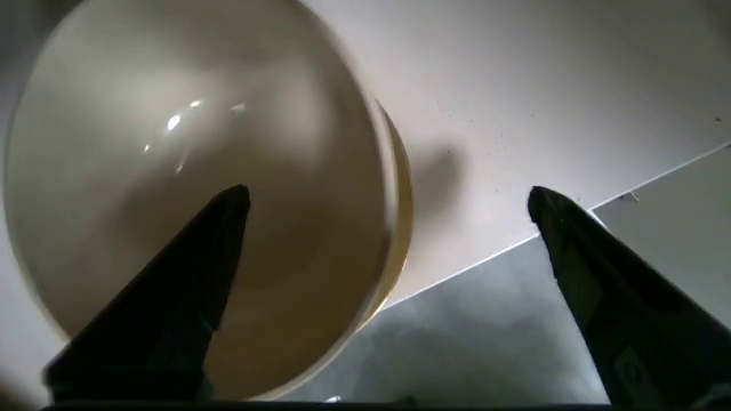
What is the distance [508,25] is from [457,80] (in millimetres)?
31

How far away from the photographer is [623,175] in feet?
0.49

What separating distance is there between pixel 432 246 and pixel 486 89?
7.4 cm

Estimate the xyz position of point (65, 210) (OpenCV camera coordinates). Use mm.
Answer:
(-180, 3, 224)

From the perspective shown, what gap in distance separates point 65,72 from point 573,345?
67.1 centimetres

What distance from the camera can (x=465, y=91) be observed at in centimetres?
16.5

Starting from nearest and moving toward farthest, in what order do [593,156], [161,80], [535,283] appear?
1. [593,156]
2. [161,80]
3. [535,283]

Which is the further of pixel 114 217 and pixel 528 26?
pixel 114 217

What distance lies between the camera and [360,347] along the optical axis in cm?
61.4

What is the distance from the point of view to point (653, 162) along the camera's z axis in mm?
147

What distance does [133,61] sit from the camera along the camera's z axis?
211 mm

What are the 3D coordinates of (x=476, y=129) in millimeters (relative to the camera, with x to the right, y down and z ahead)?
(49, -33, 164)

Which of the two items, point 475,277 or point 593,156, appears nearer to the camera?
point 593,156

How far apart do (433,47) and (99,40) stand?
0.18m

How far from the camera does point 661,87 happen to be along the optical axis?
0.481 ft

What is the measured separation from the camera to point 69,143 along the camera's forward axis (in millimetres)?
223

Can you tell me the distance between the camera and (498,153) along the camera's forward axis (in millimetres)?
162

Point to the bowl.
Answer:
[286, 206]
